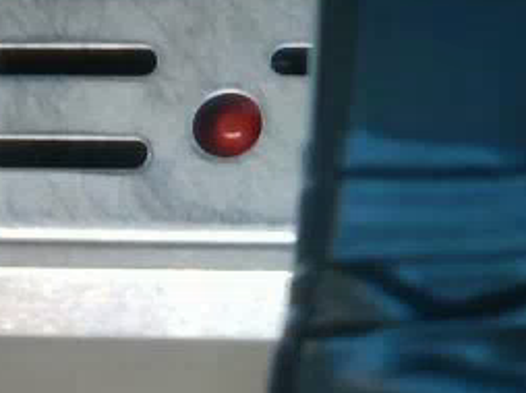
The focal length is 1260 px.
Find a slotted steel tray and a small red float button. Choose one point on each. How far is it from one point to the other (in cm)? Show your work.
Slotted steel tray: pixel (40, 15), depth ≈ 20.4 cm
Small red float button: pixel (228, 125), depth ≈ 19.7 cm
Gap in the image plane ≈ 3.6 cm
Depth gap = 20.4 − 19.7 = 0.7 cm
Straight-line distance = √(gap in the image plane² + depth gap²) = √(3.6² + 0.7²) = 3.7 cm
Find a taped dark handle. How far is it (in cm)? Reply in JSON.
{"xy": [475, 222], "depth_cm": 9.2}
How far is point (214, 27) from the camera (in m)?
0.201
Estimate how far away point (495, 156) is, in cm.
9.3
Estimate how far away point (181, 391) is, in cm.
21.5
